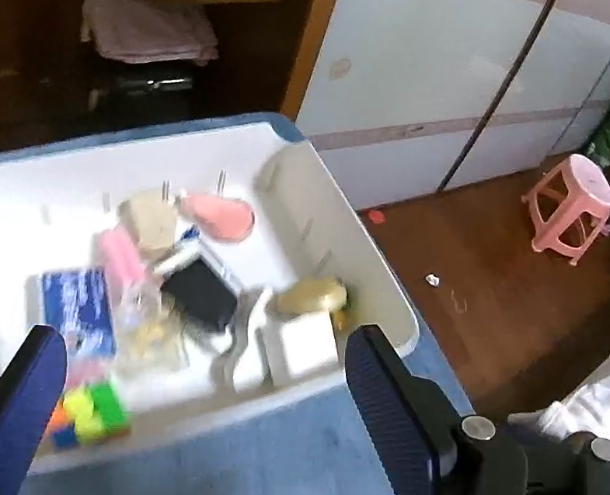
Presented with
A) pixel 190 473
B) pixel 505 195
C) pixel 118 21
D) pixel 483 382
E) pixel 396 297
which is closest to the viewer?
pixel 190 473

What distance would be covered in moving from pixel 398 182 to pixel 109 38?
907 millimetres

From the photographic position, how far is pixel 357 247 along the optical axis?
39.4 cm

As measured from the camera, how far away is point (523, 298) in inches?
57.74

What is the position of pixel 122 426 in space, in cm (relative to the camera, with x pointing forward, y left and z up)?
(27.1, 11.0, -11.6)

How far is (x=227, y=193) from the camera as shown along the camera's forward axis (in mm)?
472

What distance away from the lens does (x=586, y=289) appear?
1.61 metres

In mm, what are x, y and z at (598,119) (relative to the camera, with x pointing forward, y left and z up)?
(1954, -1471, 563)

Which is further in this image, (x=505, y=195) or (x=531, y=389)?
(x=505, y=195)

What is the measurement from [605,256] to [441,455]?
213.6 centimetres

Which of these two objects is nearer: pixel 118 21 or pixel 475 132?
pixel 118 21

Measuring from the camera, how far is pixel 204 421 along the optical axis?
266mm

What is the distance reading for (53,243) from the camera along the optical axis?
1.248 ft

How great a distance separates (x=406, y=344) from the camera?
1.117 feet

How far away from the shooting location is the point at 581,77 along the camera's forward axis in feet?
4.85

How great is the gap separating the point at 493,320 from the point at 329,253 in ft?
3.66

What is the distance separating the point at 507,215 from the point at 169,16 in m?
1.35

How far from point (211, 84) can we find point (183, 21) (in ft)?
0.55

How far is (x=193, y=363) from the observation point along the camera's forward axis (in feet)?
1.20

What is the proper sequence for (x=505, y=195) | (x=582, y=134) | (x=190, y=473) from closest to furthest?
1. (x=190, y=473)
2. (x=505, y=195)
3. (x=582, y=134)

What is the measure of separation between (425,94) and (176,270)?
0.94 meters

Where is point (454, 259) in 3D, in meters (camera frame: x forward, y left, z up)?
(1.461, -0.475, -0.043)
